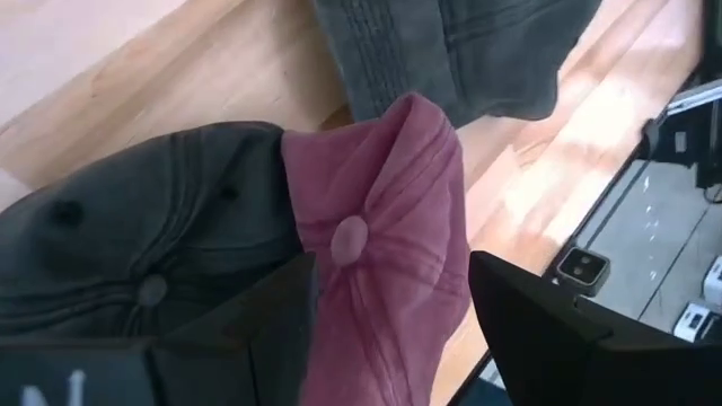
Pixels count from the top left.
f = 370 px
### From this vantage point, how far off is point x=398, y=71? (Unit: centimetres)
20.7cm

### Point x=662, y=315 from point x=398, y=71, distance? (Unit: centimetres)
492.1cm

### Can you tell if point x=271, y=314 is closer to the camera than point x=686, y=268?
yep

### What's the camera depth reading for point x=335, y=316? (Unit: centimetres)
12.3cm

